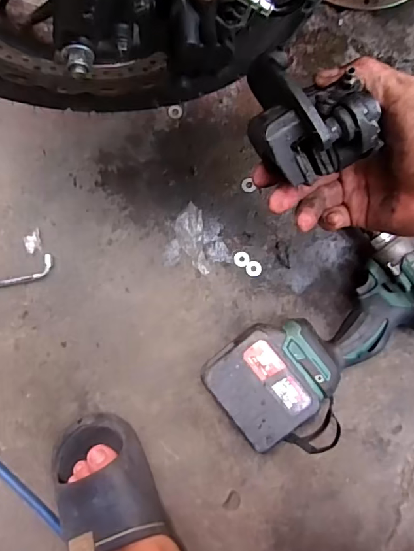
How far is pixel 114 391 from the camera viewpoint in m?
0.550

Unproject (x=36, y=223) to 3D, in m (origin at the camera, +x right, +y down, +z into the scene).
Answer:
(-0.219, -0.066, 0.573)

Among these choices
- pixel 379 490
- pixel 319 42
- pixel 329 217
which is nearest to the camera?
pixel 329 217

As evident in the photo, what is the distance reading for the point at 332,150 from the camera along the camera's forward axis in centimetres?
28.3

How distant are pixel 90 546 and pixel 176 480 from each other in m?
0.116

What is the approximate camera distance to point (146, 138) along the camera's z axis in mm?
573

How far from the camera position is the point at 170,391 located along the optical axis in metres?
0.545

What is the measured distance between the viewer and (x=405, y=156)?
0.930ft

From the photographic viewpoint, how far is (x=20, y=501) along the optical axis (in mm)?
541

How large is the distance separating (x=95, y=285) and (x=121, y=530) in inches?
11.05

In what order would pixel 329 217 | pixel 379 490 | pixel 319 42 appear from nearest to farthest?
pixel 329 217
pixel 379 490
pixel 319 42

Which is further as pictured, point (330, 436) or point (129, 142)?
point (129, 142)

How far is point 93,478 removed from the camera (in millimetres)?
485

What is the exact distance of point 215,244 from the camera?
556 millimetres

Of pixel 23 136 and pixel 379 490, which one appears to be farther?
pixel 23 136

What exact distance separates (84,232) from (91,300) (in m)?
0.089

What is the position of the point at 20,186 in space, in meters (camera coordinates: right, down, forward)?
(-0.241, -0.115, 0.580)

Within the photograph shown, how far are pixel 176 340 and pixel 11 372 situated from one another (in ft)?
0.697

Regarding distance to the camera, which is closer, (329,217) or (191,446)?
(329,217)

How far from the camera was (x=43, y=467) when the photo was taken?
1.780ft

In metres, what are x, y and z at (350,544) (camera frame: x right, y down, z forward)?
(0.167, 0.313, 0.509)

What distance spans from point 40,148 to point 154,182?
0.514ft

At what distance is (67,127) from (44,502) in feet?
1.548
